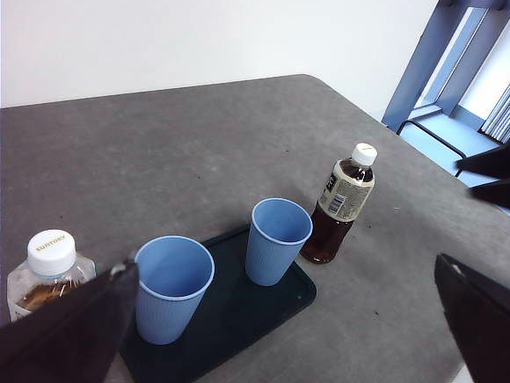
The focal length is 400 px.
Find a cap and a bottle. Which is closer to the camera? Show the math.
Cap: pixel (51, 250), depth ~ 28.4 cm
Bottle: pixel (348, 187), depth ~ 54.8 cm
Depths: 28.4 < 54.8
Closer: cap
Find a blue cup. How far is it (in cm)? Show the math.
Pixel: (177, 266)
Opposite edges: (174, 236), (175, 339)
Size in pixels = sqrt((175 - 174)**2 + (339 - 236)**2) = 103 px
Actual size ~ 12.1 cm
Depth = focal length * actual size / size in pixels = 400 * 12.1 / 103 = 47.0 cm
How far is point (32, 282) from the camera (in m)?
0.293
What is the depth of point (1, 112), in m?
0.699
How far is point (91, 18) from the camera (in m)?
0.717
